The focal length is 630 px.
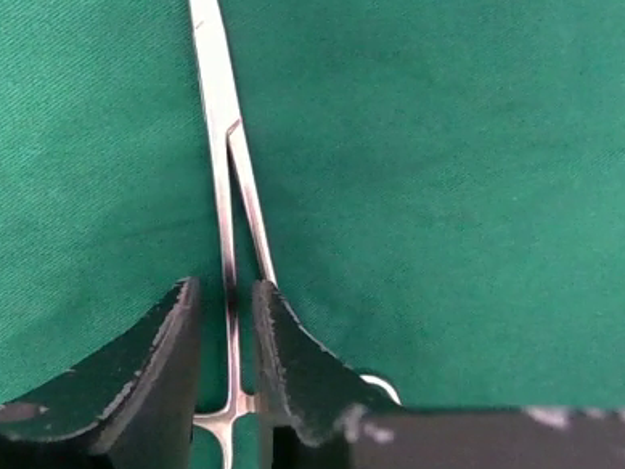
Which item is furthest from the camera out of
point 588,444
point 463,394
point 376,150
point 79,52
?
point 463,394

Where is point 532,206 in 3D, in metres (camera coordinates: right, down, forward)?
(0.055, -0.007, 0.165)

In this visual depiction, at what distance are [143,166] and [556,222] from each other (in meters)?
0.105

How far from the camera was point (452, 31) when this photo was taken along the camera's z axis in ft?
0.483

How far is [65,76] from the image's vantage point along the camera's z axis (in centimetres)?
12.8

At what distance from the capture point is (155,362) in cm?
9.2

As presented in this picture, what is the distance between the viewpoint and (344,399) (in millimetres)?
80

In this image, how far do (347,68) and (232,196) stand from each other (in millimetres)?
39

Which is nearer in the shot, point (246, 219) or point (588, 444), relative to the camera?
point (588, 444)

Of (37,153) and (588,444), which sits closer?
(588,444)

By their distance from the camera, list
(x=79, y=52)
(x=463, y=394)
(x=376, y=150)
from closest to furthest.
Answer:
(x=79, y=52) < (x=376, y=150) < (x=463, y=394)

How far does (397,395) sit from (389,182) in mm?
57

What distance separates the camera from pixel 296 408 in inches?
2.96

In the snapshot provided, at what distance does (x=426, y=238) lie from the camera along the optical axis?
16.0 cm

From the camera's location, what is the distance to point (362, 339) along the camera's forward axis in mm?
163

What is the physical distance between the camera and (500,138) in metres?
0.158

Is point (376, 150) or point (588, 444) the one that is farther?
point (376, 150)

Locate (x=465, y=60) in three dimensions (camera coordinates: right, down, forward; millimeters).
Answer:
(35, -41, 150)

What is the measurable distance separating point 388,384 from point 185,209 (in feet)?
0.229

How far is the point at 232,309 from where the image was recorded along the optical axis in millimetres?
151

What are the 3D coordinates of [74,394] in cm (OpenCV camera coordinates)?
(-3.0, 2.0, 7.8)

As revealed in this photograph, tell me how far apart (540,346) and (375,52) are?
9.1 centimetres

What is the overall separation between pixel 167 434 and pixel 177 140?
6.7 cm
